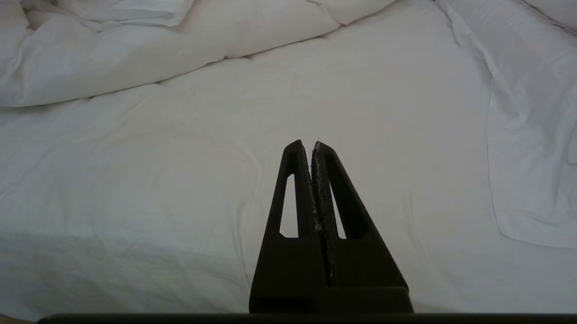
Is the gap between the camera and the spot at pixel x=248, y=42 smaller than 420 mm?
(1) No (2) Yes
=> 1
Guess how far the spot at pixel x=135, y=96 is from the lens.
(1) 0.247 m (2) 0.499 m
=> 2
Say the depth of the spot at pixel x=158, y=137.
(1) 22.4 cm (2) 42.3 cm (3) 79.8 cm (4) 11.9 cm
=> 2
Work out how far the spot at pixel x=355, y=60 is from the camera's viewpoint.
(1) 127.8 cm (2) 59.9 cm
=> 2
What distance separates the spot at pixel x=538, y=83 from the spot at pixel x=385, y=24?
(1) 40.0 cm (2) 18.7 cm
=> 1
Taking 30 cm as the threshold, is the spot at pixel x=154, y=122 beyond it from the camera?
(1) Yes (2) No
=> 1
